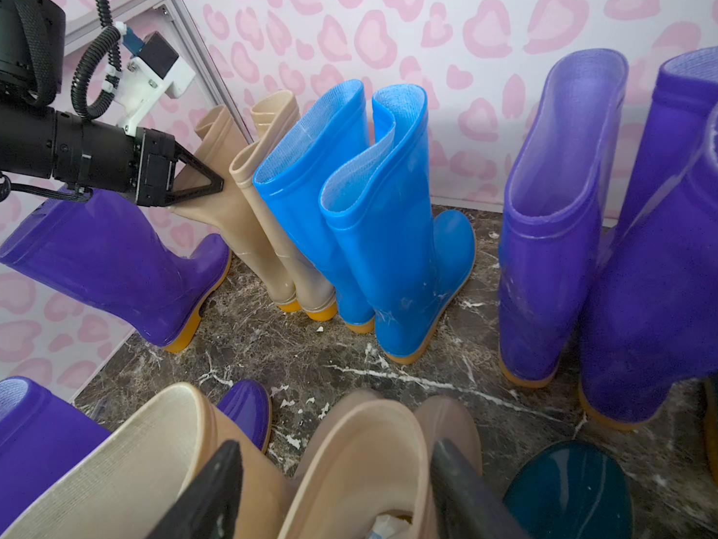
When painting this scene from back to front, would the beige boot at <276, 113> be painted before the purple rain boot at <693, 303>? yes
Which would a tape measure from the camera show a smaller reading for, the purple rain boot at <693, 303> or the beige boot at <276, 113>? the purple rain boot
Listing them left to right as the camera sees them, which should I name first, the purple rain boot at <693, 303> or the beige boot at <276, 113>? the beige boot
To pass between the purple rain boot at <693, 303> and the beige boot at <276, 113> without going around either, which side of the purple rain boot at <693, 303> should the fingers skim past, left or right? left
